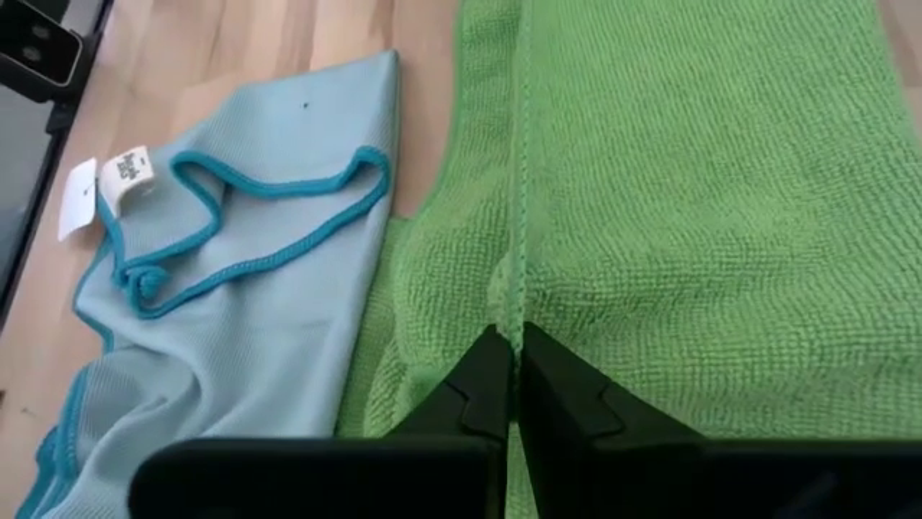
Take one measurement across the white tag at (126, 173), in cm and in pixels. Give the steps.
Physical span ≈ 2.8 cm
Edge pixels: (104, 197), (147, 153)
Span in pixels = √((147 - 104)² + (197 - 153)²) = 62 px
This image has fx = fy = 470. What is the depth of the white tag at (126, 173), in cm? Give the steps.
Depth = focal length × physical span / span in pixels = 470 × 2.8 / 62 = 21.2 cm
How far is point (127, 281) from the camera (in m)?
0.19
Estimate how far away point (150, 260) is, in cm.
19.8
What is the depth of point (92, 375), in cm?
18.3
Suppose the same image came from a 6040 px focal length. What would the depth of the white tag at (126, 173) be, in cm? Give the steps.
Depth = focal length × physical span / span in pixels = 6040 × 2.8 / 62 = 272.8 cm
